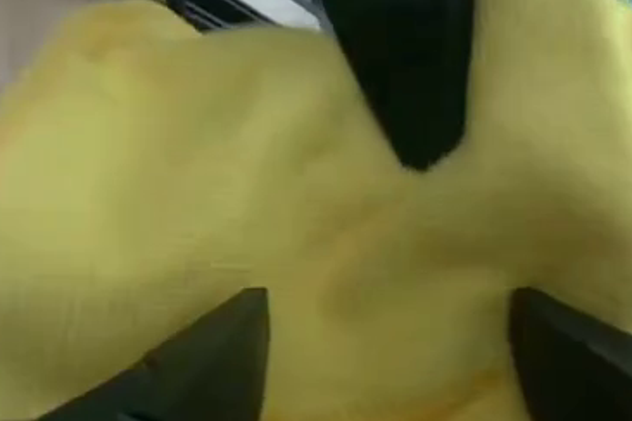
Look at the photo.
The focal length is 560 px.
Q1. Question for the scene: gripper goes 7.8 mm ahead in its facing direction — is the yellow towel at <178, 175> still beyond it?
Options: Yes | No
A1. Yes

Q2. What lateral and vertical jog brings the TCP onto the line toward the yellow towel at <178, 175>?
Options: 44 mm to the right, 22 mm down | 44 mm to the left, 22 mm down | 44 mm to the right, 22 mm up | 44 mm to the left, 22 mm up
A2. 44 mm to the left, 22 mm up

